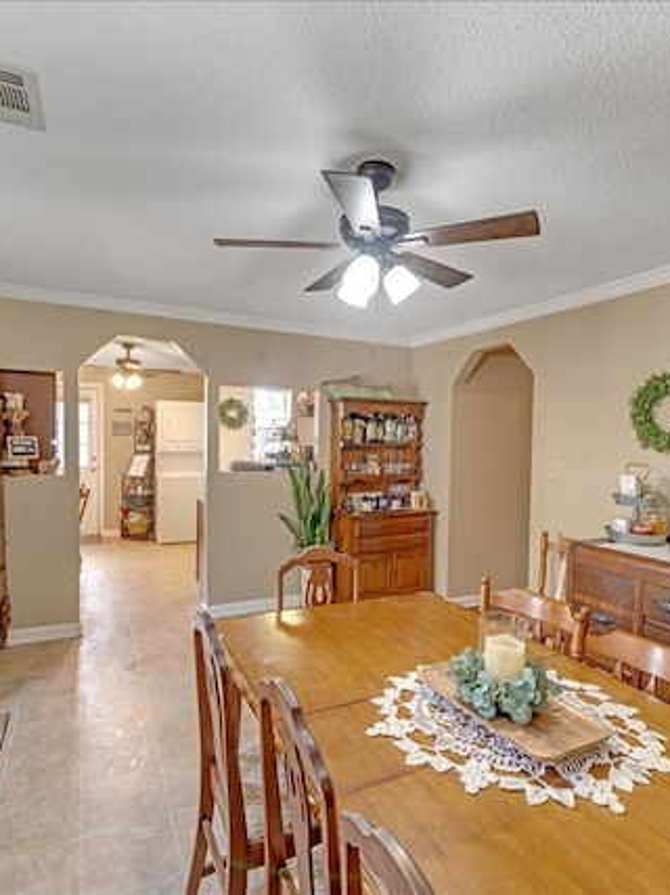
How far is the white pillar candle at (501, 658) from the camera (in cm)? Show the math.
Opposite edges: (503, 633), (503, 683)
True size ≈ 12.2 cm
Size in the image = 683 − 633 = 50 px
Focal length ≈ 550 px
Depth = focal length × true size / size in the image = 550 × 12.2 / 50 = 134.2 cm
